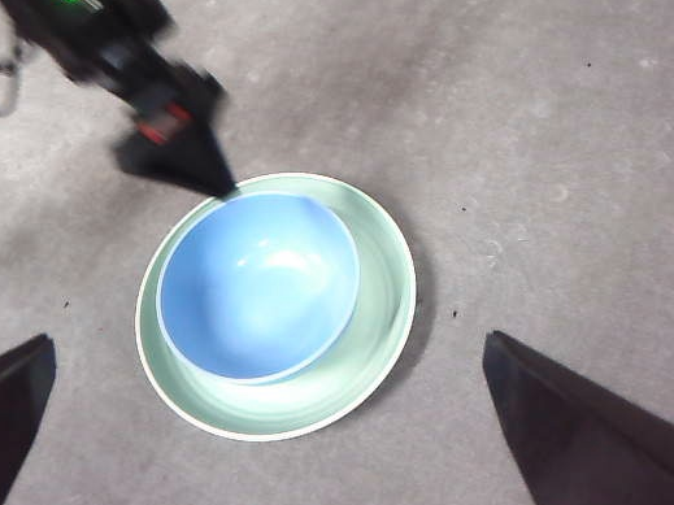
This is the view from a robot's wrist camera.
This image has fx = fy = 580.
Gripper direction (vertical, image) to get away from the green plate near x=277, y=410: up.
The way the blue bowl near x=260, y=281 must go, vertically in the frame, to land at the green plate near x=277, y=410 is down.
